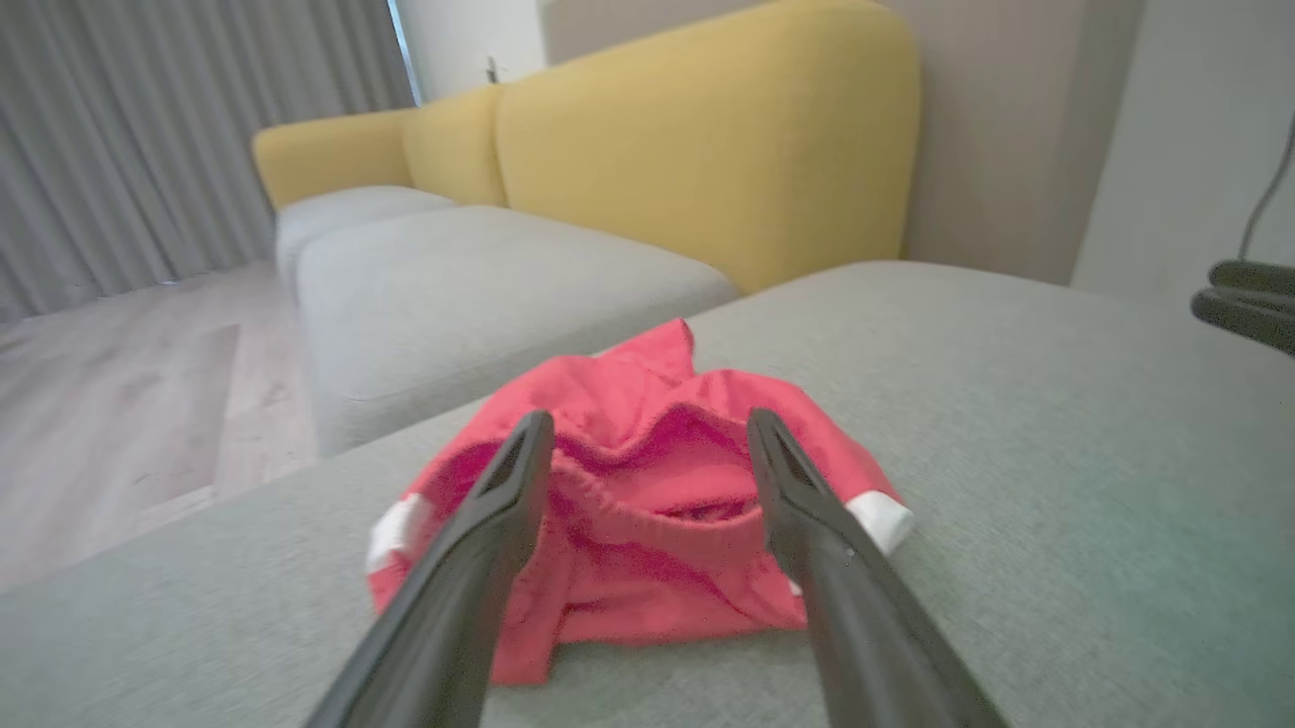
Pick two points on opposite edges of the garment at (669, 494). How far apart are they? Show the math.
Physical span ≈ 17.7 cm
Endpoints: (496, 682), (776, 380)
Apparent span = √((776 - 496)² + (682 - 380)²) = 412 px
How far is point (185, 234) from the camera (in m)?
2.593
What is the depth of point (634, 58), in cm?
87.2
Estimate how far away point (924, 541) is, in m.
0.214
